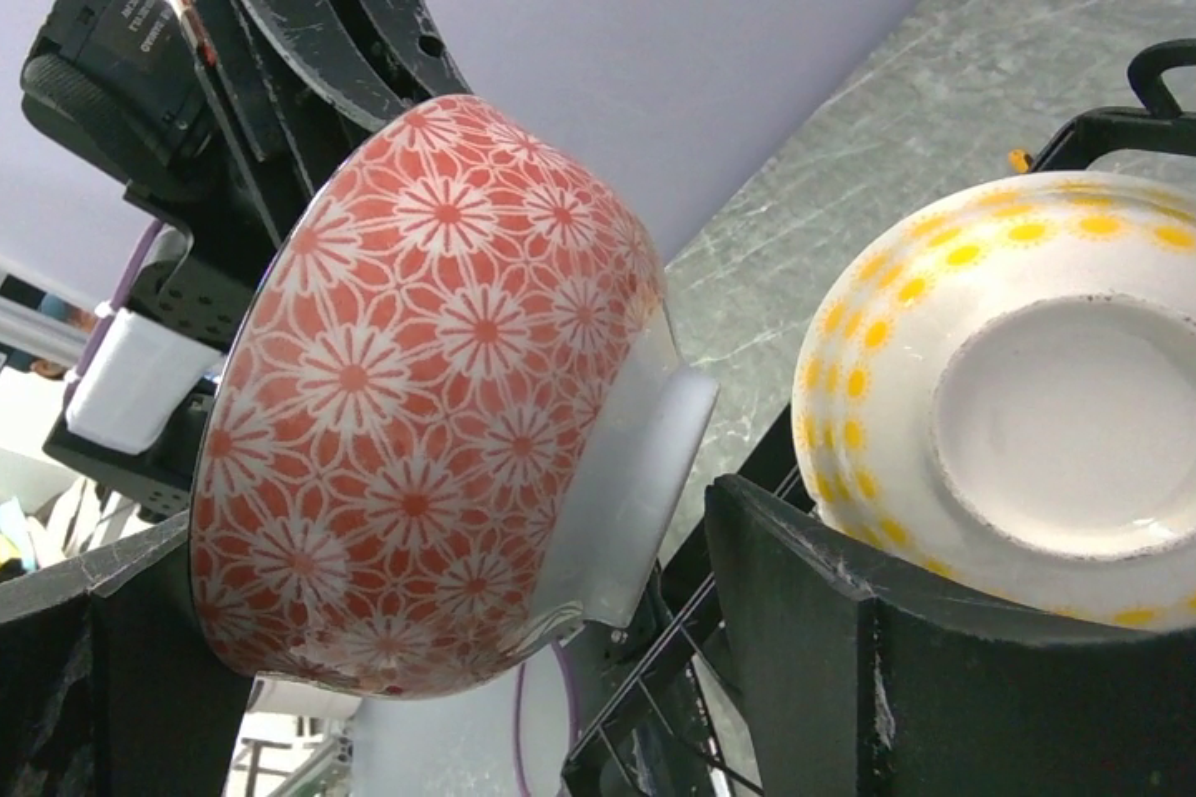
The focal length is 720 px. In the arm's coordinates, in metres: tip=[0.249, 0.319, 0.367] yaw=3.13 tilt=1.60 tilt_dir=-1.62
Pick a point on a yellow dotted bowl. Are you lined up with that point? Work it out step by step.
Yellow dotted bowl: at (1007, 394)
Going straight down, the gripper lands at: (1138, 787)
Gap right in the image ~ 0.077 m, ignoring height (the point only appears left of the landing spot because of the viewpoint)
Gap up in the image ~ 0.012 m
Image right, in the arm's axes = (cos(yaw), sin(yaw)) = (cos(3.13), sin(3.13)) = (-1.000, 0.012)
Image up, in the arm's axes = (-sin(yaw), cos(yaw)) = (-0.012, -1.000)
Move = gap right * image right + gap up * image up = 0.077 * (-1.000, 0.012) + 0.012 * (-0.012, -1.000) = (-0.077, -0.011) m
Target = tip + move = (0.249, 0.319) + (-0.077, -0.011) = (0.172, 0.308) m
Length of the move = sqrt((-0.077)**2 + (-0.011)**2) = 0.078 m
Lined up (within 0.02 m)? 0.078 >= 0.02, so no
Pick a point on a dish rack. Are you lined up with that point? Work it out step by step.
Dish rack: at (690, 610)
Going straight down, the gripper lands at: (1138, 787)
Gap right in the image ~ -0.039 m
Gap up in the image ~ 0.022 m
Image right, in the arm's axes = (cos(yaw), sin(yaw)) = (cos(3.13), sin(3.13)) = (-1.000, 0.012)
Image up, in the arm's axes = (-sin(yaw), cos(yaw)) = (-0.012, -1.000)
Move = gap right * image right + gap up * image up = -0.039 * (-1.000, 0.012) + 0.022 * (-0.012, -1.000) = (0.039, -0.022) m
Target = tip + move = (0.249, 0.319) + (0.039, -0.022) = (0.288, 0.297) m
Length of the move = sqrt(0.039**2 + (-0.022)**2) = 0.045 m
Lined up (within 0.02 m)? 0.045 >= 0.02, so no
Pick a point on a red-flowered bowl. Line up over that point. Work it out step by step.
Red-flowered bowl: at (436, 497)
Going straight down, the gripper lands at: (1138, 787)
Gap right in the image ~ 0.028 m, ignoring height (the point only appears left of the landing spot because of the viewpoint)
Gap up in the image ~ -0.033 m, ignoring height (the point only appears above the landing spot because of the viewpoint)
Image right, in the arm's axes = (cos(yaw), sin(yaw)) = (cos(3.13), sin(3.13)) = (-1.000, 0.012)
Image up, in the arm's axes = (-sin(yaw), cos(yaw)) = (-0.012, -1.000)
Move = gap right * image right + gap up * image up = 0.028 * (-1.000, 0.012) + (-0.033) * (-0.012, -1.000) = (-0.028, 0.033) m
Target = tip + move = (0.249, 0.319) + (-0.028, 0.033) = (0.221, 0.352) m
Length of the move = sqrt((-0.028)**2 + 0.033**2) = 0.043 m
Lined up already (within 0.02 m)? 0.043 >= 0.02, so no
